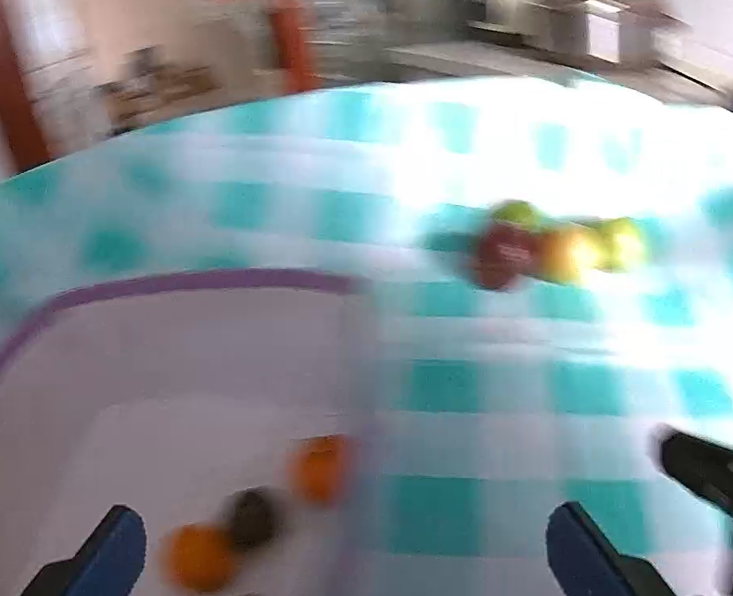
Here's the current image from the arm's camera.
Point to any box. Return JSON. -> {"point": [15, 359]}
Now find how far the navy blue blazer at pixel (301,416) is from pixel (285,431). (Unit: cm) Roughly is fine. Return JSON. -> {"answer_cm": null}
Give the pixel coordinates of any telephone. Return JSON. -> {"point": null}
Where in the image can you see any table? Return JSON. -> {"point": [510, 407]}
